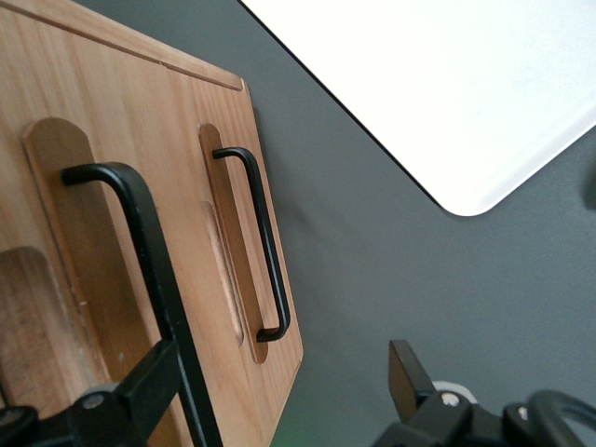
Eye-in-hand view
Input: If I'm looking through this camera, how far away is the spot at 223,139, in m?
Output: roughly 0.308 m
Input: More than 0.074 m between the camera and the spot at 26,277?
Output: yep
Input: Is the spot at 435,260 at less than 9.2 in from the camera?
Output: nope
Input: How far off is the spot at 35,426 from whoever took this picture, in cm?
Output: roughly 9.7 cm
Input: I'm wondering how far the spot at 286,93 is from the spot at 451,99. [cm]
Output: roughly 16.8 cm
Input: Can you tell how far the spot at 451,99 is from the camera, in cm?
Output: roughly 34.9 cm
